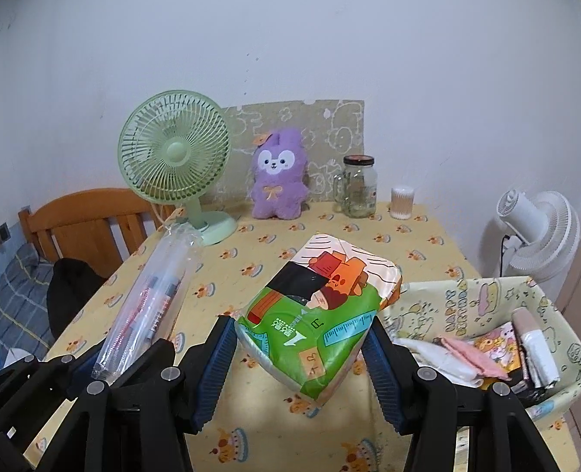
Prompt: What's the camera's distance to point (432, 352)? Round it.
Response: around 19 cm

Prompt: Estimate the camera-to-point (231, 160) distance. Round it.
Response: around 71 cm

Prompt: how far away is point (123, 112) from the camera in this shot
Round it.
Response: around 65 cm

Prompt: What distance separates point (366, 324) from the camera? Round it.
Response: around 10 cm

